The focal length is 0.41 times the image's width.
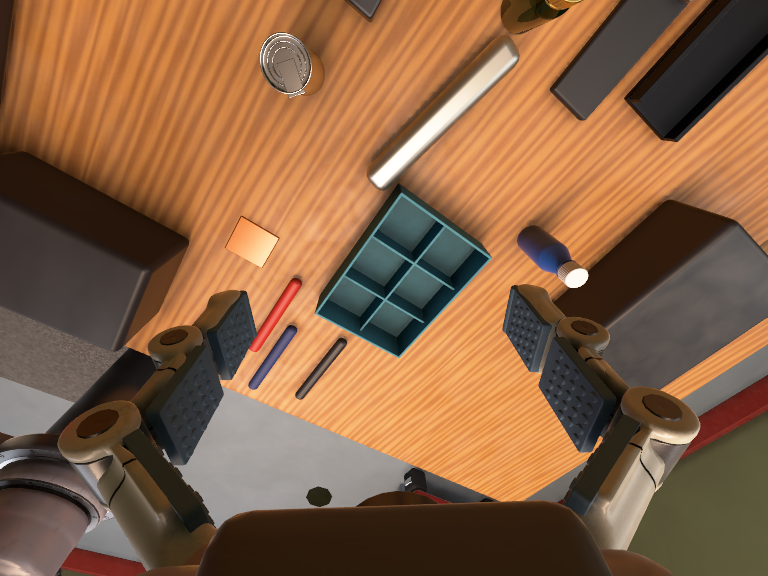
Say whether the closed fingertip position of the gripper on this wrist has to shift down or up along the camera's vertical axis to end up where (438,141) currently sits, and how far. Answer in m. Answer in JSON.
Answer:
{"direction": "up", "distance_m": 0.167}

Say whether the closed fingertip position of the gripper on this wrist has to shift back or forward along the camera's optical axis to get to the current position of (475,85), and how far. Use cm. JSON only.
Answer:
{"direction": "forward", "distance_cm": 16.7}

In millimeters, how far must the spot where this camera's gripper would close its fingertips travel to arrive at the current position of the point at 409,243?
280

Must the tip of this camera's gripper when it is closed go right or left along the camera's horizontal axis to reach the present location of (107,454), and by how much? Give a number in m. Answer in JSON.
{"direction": "left", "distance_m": 0.059}

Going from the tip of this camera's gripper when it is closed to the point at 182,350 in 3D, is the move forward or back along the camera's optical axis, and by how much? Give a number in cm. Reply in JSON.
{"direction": "back", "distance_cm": 4.0}

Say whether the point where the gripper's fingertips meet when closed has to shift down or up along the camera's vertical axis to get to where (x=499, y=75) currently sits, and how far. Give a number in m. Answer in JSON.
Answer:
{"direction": "up", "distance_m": 0.204}

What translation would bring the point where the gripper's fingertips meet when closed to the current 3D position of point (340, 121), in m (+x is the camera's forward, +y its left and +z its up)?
(0.205, 0.044, 0.182)

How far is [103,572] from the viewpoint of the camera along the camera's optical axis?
7.338 feet

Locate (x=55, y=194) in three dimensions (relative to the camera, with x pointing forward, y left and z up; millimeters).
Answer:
(325, 322, 92)

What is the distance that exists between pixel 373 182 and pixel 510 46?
170mm

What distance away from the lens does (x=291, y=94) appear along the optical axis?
0.26m

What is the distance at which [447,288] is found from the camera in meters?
0.42

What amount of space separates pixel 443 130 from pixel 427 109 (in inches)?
0.98

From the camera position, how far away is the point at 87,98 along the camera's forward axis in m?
0.33

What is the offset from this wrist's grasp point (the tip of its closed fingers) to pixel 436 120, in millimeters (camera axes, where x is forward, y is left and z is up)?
(180, -52, 171)

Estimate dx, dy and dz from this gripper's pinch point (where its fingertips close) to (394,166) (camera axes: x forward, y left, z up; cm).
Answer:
(20.0, -1.2, 13.4)

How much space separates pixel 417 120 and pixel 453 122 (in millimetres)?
35

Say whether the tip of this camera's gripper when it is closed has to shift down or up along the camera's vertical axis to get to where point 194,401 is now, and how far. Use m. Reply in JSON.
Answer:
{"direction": "down", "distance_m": 0.024}

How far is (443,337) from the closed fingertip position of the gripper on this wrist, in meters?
0.36

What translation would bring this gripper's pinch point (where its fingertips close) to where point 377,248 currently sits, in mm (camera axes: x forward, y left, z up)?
(272, 7, 58)
